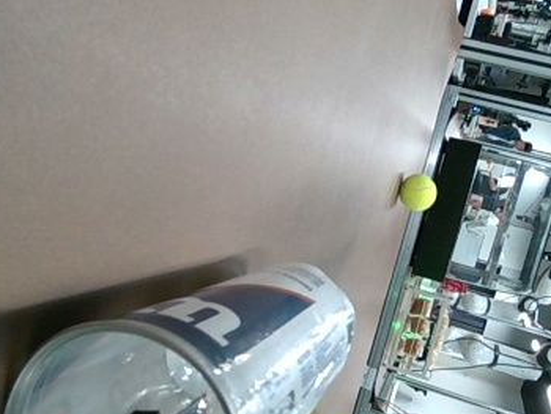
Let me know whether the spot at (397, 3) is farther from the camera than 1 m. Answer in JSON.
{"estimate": false}
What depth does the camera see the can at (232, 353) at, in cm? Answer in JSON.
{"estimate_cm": 18.9}
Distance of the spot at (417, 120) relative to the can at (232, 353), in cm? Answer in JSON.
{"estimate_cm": 96.6}
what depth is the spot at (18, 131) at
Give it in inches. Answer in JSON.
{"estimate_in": 6.1}
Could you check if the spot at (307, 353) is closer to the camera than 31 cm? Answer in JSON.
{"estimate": true}
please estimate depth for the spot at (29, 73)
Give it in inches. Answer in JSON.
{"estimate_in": 6.1}
